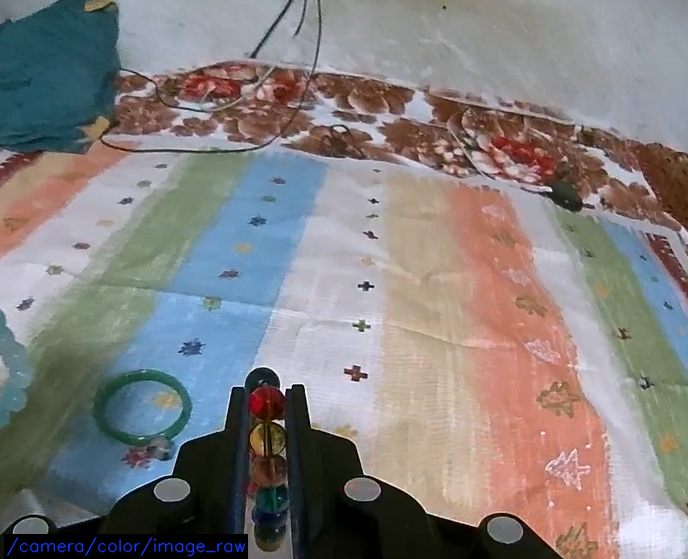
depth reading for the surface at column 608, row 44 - 0.837 meters
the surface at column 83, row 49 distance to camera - 0.858 meters
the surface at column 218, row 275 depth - 0.462 meters
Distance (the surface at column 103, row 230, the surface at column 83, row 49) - 0.683 meters
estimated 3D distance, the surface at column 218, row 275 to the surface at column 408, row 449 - 0.263 meters
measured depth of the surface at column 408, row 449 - 0.319 meters
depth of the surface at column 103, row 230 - 0.503 meters
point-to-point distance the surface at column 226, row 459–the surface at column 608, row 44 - 1.159 meters
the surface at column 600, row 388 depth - 0.396 meters
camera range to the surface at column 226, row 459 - 0.086 meters
